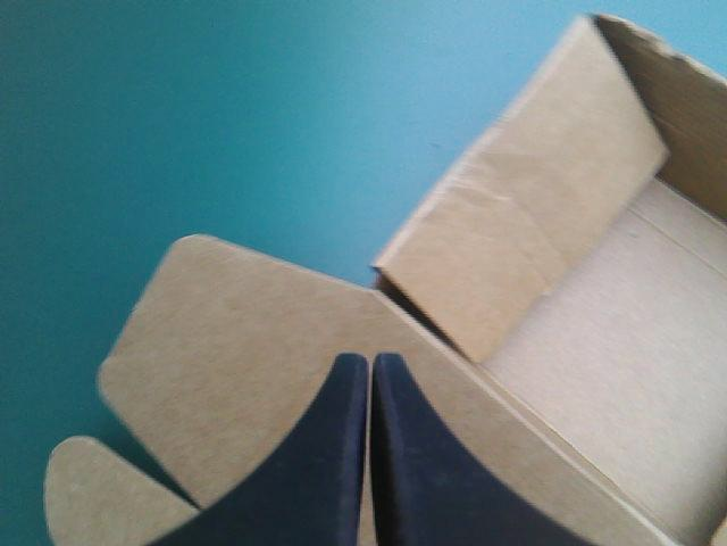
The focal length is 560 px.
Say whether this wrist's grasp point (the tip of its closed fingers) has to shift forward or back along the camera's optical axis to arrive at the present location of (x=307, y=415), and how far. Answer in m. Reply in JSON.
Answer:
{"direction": "back", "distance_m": 0.031}

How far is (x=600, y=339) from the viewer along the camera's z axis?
1.155ft

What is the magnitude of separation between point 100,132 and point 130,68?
0.06 m

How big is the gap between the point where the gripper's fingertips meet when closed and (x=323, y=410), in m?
0.03

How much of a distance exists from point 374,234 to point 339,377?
292mm

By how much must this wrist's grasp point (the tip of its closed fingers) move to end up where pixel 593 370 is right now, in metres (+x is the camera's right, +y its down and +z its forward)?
(0.141, 0.044, 0.226)

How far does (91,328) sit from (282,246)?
148 mm

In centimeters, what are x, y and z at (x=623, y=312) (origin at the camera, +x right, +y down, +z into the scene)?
(16.3, 4.1, 35.4)

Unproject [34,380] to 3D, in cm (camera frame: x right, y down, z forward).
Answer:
(-23.1, 9.4, 39.9)

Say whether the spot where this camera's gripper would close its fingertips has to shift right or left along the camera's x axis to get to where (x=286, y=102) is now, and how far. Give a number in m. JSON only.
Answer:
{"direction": "left", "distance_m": 0.058}

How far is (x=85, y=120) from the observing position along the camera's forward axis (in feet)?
1.45

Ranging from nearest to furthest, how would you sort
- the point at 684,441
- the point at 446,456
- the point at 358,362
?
the point at 446,456
the point at 358,362
the point at 684,441

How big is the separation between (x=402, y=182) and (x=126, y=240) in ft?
0.68

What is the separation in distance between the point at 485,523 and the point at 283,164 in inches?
14.56

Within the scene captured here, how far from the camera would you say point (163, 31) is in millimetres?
451

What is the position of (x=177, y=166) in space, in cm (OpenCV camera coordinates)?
(-13.9, -6.0, 42.5)

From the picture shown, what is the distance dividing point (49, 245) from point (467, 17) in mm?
354

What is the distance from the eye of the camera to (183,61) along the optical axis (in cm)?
44.4

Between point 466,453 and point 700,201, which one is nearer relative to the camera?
point 466,453

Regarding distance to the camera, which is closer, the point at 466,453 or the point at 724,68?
the point at 466,453

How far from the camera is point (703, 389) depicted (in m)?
0.34

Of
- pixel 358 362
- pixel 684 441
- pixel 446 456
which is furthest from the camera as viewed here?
pixel 684 441

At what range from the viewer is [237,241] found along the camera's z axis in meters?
0.40

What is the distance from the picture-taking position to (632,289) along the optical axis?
35.6 centimetres

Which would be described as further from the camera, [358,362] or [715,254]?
[715,254]

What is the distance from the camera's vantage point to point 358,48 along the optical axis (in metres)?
0.43

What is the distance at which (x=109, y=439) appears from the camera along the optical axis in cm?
38.2
